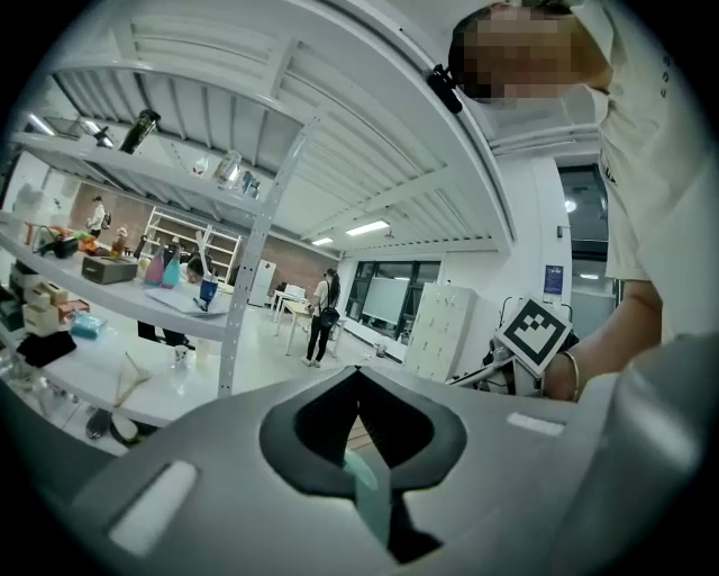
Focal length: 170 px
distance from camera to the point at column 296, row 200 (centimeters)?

333.5 cm

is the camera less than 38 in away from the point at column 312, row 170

no

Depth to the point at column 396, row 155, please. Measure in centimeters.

168.8 cm

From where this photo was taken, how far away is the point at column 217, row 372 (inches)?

28.9 in

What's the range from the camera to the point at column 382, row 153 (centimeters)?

170.7 cm

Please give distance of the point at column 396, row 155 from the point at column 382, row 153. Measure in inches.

6.4 in

